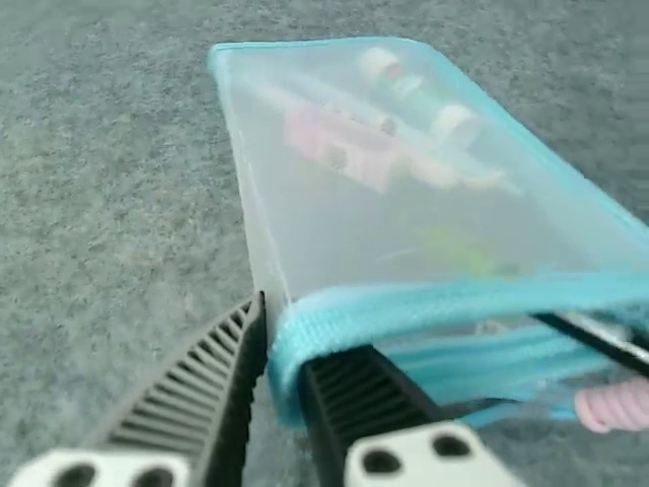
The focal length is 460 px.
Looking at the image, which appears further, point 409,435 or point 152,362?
point 152,362

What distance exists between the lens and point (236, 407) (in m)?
0.091

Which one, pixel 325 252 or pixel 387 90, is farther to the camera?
pixel 387 90

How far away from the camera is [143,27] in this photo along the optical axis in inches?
11.11

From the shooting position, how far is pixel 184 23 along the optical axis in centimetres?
28.4

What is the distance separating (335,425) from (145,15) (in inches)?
11.53

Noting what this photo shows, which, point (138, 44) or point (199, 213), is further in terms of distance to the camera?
point (138, 44)

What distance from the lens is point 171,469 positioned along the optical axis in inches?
2.82

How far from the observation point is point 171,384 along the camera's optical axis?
95mm

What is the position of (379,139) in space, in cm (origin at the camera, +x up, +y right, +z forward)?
(5.4, 2.8, 23.1)

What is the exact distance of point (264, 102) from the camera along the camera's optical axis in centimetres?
23.7

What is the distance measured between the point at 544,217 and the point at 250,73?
0.165 meters

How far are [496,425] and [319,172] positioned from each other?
0.131m

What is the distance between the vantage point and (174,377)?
0.098 meters

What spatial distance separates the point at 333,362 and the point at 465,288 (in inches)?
1.72

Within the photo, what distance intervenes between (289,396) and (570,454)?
11.8 centimetres

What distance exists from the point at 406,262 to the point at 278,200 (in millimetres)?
64

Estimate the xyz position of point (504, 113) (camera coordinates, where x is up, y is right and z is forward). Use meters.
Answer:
(0.069, 0.095, 0.240)

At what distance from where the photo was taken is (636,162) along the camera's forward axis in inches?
9.06

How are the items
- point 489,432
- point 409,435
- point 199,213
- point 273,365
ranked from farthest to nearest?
point 199,213, point 489,432, point 273,365, point 409,435

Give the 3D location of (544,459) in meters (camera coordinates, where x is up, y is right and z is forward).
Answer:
(-0.077, 0.080, 0.166)

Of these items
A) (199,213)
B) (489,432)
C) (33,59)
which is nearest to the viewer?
(489,432)

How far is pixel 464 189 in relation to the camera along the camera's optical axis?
0.219 metres
